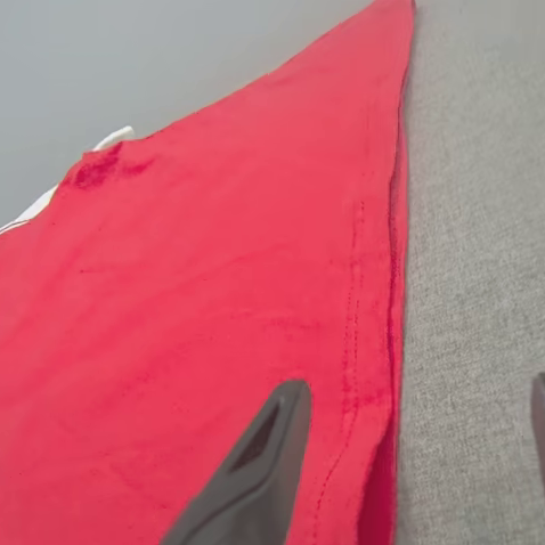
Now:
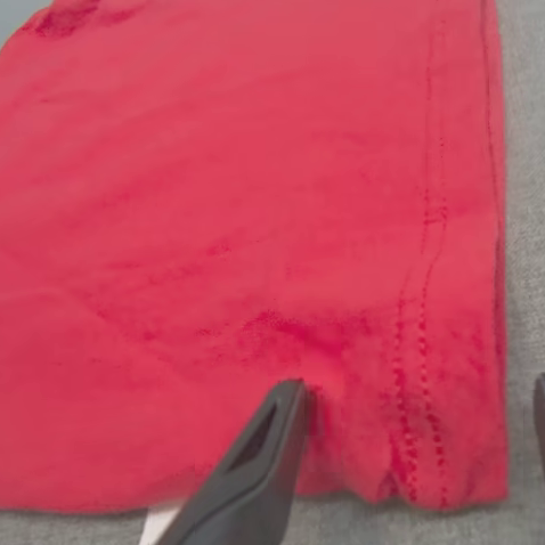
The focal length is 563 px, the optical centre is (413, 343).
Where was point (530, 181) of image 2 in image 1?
[421, 367]
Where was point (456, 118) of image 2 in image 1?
[370, 307]
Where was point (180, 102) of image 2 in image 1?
[180, 278]
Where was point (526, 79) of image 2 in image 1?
[425, 261]
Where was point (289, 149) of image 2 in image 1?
[254, 334]
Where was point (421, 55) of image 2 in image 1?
[349, 238]
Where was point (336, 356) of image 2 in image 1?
hidden
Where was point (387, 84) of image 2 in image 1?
[324, 268]
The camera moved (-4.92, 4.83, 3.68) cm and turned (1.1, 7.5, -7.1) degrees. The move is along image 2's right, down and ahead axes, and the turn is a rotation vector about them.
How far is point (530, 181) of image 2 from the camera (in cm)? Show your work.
Match in image 1: (421, 367)
Lens distortion: small
Corrected for the turn = (421, 367) rotated by (-1.1, -7.5, 7.1) degrees = (343, 374)
Disparity in y = 374 - 181 = 193 px
Pixels from centre = 374 - 343 = 31 px
Depth = (focal length * move down - pixels from centre * move ahead) / disparity = (563 * 4.83 - 31 * 3.68) / 193 = (2719.29 - 114.08) / 193 = 2605.21 / 193 = 13.5 cm
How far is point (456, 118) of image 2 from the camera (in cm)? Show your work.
Match in image 1: (370, 307)
Lens distortion: small
Corrected for the turn = (370, 307) rotated by (-1.1, -7.5, 7.1) degrees = (299, 308)
Disparity in y = 308 - 118 = 190 px
Pixels from centre = 308 - 343 = -35 px
Depth = (focal length * move down - pixels from centre * move ahead) / disparity = (563 * 4.83 - (-35) * 3.68) / 190 = (2719.29 - (-128.8)) / 190 = 2848.09 / 190 = 15.0 cm
